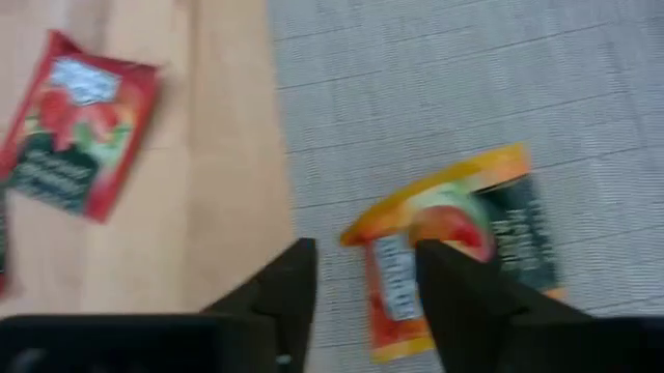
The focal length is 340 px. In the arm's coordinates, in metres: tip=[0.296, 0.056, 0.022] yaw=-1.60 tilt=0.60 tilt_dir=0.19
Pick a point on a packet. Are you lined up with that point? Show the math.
Packet: pixel (81, 118)
Where the gripper would land if lowered straight down: (368, 246)
Error right in the picture ≈ -0.134 m
Error up in the picture ≈ 0.059 m
Picture right, in the arm's axes = (cos(yaw), sin(yaw)) = (cos(-1.60), sin(-1.60)) = (-0.029, -1.000)
Picture up, in the arm's axes = (-sin(yaw), cos(yaw)) = (1.000, -0.029)
Move = error right · picture right + error up · picture up = -0.134 · (-0.029, -1.000) + 0.059 · (1.000, -0.029) = (0.063, 0.132) m
Target = tip + move = (0.296, 0.056) + (0.063, 0.132) = (0.359, 0.188) m
Length of the move = √(0.063² + 0.132²) = 0.146 m
Lined up (within 0.02 m)? 0.146 ≥ 0.02, so no
